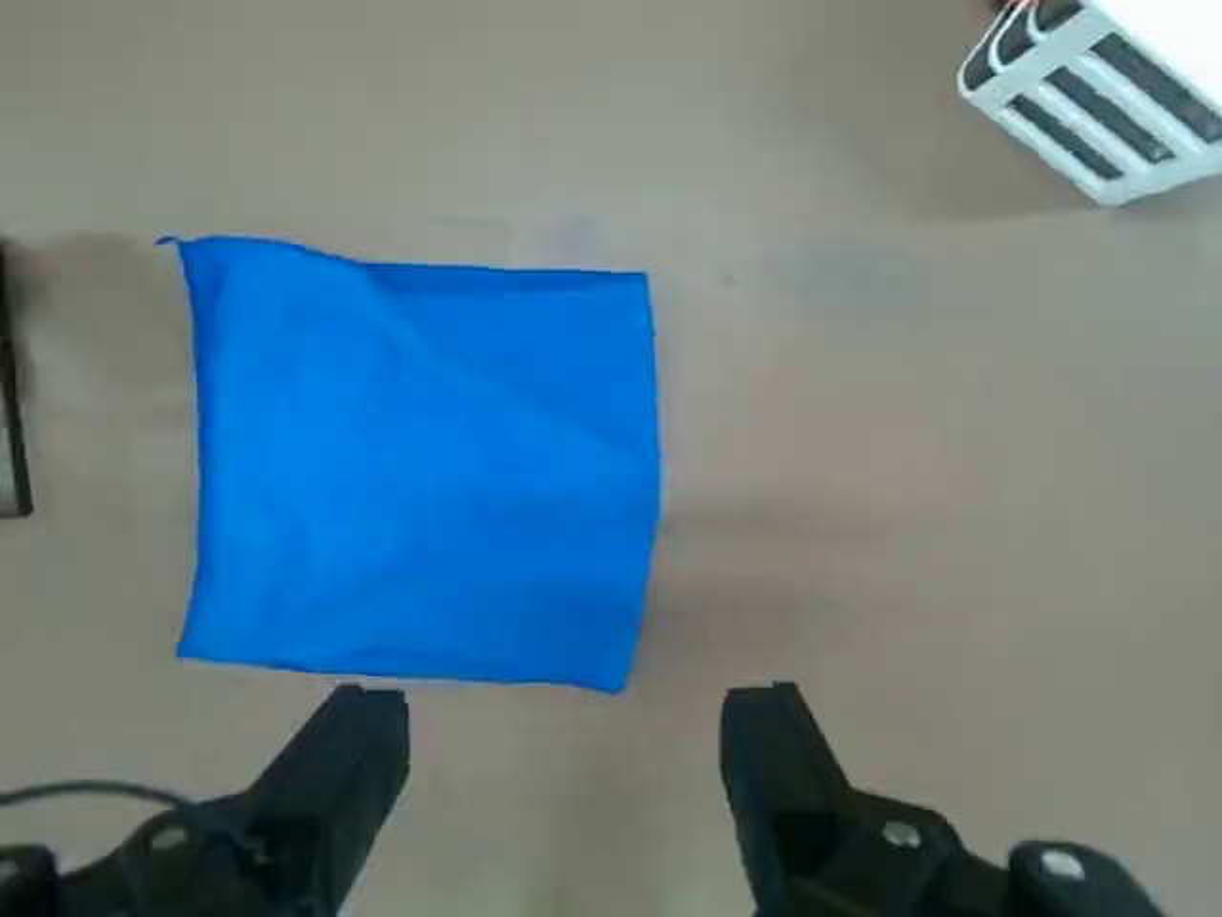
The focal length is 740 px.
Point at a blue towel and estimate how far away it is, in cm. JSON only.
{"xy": [430, 463], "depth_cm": 60.4}
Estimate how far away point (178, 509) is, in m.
0.619
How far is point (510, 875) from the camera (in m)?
0.668
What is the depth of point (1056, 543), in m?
0.622
